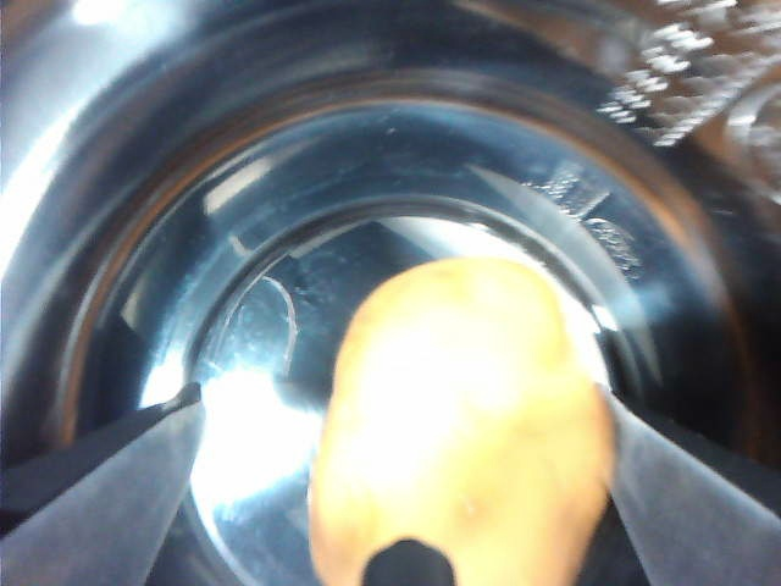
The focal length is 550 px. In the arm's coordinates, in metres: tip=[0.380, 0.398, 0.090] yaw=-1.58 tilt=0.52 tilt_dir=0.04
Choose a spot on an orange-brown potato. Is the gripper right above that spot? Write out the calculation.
Orange-brown potato: pixel (467, 442)
Where the gripper would land: (399, 397)
Gap right in the picture ≈ 0.012 m
Gap up in the picture ≈ -0.006 m
Picture right, in the arm's axes = (cos(yaw), sin(yaw)) = (cos(-1.58), sin(-1.58)) = (-0.009, -1.000)
Picture up, in the arm's axes = (-sin(yaw), cos(yaw)) = (1.000, -0.009)
Move = gap right × picture right + gap up × picture up = 0.012 × (-0.009, -1.000) + (-0.006) × (1.000, -0.009) = (-0.006, -0.012) m
Target = tip + move = (0.380, 0.398) + (-0.006, -0.012) = (0.374, 0.386) m
Distance to move = √((-0.006)² + (-0.012)²) = 0.013 m
Lined up (within 0.02 m)? 0.013 < 0.02, so yes
